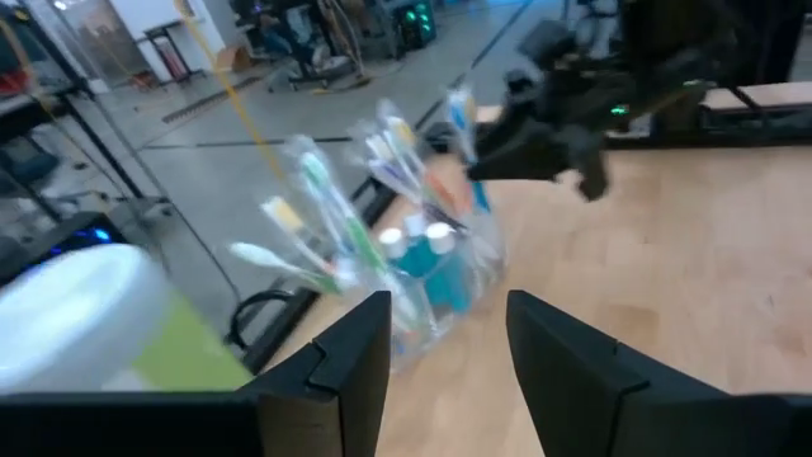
> Estimate the straight-line distance from the gripper tips to the white cap at pixel (438,232).
25.8 cm
